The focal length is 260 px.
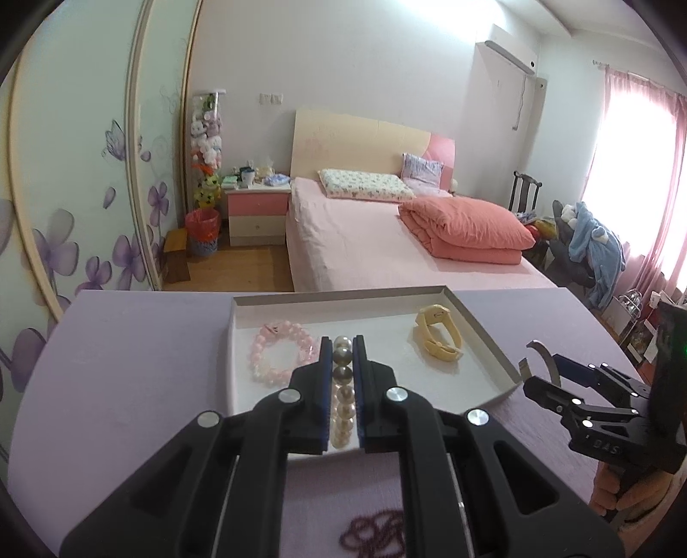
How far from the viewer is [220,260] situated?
5.550 feet

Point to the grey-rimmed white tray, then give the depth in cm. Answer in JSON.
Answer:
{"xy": [485, 339], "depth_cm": 32.3}

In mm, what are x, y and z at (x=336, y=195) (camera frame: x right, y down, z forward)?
(-40, -560, 1678)

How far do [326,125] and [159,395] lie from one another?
204.5cm

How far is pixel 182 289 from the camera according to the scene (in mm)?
1395

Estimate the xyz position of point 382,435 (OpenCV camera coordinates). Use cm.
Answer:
(1.1, 4.1, 6.1)

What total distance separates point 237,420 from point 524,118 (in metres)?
3.495

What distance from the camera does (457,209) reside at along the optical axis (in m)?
1.238

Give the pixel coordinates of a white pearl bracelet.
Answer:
(342, 399)

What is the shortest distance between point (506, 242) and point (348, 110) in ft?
5.010

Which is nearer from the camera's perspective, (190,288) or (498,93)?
(190,288)

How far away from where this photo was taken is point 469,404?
0.261 meters

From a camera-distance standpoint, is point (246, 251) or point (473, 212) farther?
point (246, 251)

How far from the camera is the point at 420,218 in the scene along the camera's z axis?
4.679 ft

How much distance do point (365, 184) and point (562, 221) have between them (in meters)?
1.634

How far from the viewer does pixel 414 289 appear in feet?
1.293

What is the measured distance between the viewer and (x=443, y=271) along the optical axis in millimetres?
1152

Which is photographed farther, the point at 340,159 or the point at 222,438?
the point at 340,159

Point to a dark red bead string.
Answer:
(374, 530)

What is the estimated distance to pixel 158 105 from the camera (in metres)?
1.002
